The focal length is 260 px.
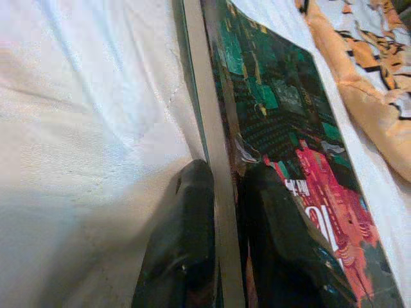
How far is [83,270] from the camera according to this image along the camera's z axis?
7.6 cm

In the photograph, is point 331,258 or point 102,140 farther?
point 102,140

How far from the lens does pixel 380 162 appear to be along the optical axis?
0.227 m

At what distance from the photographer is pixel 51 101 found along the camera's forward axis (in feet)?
0.271

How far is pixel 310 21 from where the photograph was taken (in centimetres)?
27.4

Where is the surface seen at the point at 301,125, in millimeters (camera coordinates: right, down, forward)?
(56, -17, 156)

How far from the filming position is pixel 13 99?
0.076 m

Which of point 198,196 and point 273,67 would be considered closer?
point 198,196

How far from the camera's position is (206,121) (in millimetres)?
112

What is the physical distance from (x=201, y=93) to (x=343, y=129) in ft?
0.453

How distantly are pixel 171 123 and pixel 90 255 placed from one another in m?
0.058

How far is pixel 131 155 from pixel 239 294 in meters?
0.060

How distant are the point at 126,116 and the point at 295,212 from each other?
7.0cm

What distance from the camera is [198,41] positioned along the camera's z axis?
0.411 feet

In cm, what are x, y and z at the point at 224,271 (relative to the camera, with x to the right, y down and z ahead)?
(0.5, 3.8, 8.6)

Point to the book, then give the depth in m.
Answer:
(283, 121), 0.144 m

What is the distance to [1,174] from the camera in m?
0.068
